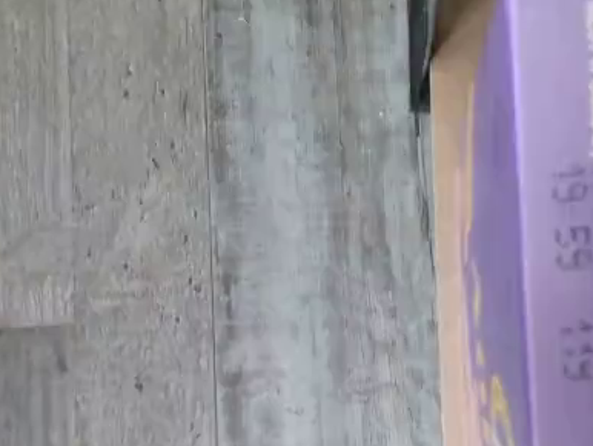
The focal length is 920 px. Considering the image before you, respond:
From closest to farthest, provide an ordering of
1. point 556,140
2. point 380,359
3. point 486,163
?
point 556,140
point 486,163
point 380,359

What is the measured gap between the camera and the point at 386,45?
380 mm

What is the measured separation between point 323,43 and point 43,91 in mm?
117

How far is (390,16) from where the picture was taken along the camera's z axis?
381 millimetres

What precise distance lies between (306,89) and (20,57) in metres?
0.119

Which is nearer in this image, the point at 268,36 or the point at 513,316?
the point at 513,316

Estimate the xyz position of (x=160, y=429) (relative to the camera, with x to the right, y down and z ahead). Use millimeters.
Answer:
(-54, 83, 384)

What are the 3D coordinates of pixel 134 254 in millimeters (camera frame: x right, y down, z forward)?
(-66, 13, 387)

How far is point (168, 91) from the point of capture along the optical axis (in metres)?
0.388

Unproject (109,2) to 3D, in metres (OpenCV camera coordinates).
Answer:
(-0.077, -0.092, 0.391)

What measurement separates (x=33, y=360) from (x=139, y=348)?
4.3 centimetres

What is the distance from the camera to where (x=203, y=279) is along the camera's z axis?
38.5 centimetres

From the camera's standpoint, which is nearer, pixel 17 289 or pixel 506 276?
pixel 506 276

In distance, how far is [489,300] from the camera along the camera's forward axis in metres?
0.143

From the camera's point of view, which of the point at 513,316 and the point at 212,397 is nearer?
the point at 513,316

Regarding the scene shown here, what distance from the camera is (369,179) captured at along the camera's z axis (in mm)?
380

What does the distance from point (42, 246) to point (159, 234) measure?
48 mm

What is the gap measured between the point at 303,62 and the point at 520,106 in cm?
28.5

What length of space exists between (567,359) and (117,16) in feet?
1.056

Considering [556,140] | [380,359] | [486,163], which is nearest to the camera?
[556,140]

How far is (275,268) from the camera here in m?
0.382

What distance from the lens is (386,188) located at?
37.9 centimetres

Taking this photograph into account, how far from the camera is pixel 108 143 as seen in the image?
1.277 ft
